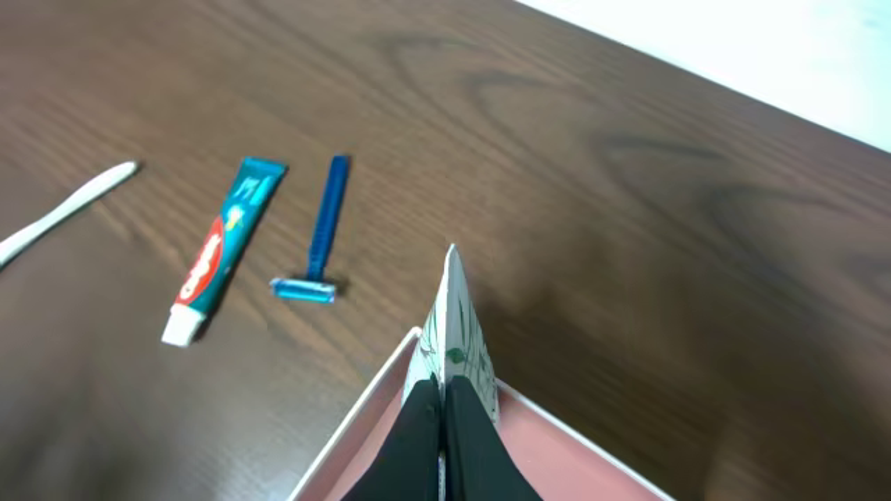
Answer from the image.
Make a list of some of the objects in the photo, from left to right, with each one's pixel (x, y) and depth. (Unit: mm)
1. white toothbrush: [107, 180], 346 mm
2. toothpaste tube: [255, 180], 339 mm
3. blue razor: [313, 288], 304 mm

